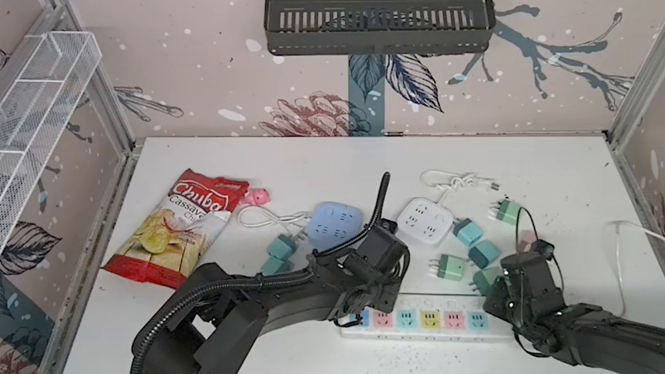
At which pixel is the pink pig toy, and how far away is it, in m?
(257, 197), 1.102 m
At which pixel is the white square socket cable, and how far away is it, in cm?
(449, 181), 112.9 cm
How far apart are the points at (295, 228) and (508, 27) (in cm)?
60.0
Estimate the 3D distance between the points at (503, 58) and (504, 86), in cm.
7.6
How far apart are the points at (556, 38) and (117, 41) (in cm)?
91.8
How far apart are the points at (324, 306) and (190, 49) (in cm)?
69.5
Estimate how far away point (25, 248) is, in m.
0.911
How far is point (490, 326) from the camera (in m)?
0.897
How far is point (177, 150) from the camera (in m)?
1.241
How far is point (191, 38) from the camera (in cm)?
107.3
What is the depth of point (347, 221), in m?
1.057
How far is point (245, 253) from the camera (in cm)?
102.9
